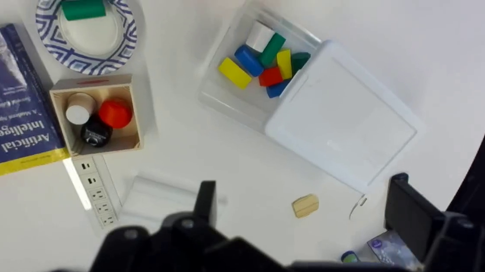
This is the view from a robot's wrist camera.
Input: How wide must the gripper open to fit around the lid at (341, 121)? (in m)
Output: 0.21 m
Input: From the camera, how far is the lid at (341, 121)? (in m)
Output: 0.65 m
